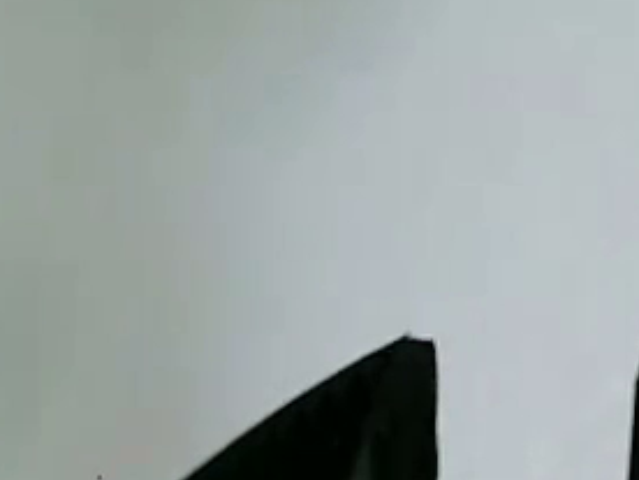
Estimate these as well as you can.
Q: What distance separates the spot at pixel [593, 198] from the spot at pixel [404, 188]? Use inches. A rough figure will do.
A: Just about 2 in.
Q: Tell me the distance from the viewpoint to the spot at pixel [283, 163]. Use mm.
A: 292 mm.
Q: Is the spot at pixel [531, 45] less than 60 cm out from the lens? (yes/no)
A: Yes
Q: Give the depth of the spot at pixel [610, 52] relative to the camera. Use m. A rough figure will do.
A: Roughly 0.29 m.
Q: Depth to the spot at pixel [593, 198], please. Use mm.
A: The camera is 279 mm from the spot at pixel [593, 198].
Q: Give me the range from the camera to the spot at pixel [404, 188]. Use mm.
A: Depth: 286 mm.
